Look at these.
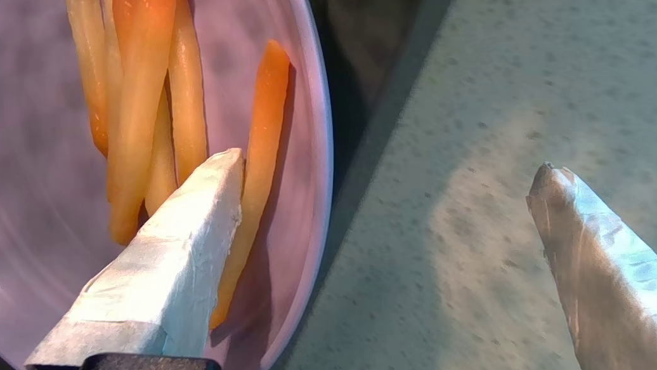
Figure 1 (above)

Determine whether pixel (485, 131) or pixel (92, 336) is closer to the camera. Going with pixel (92, 336).
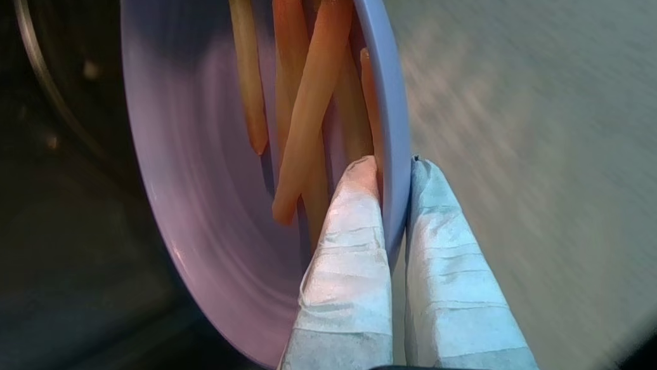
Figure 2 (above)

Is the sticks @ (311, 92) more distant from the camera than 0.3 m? No.
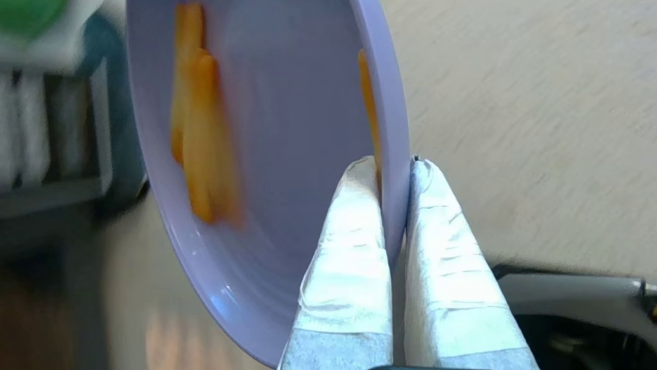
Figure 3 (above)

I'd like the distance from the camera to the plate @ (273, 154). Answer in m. Estimated at 0.185 m.
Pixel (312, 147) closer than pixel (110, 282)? Yes.
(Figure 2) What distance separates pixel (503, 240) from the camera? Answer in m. Around 0.263 m.
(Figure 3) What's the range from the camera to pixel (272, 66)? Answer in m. It's 0.172 m away.
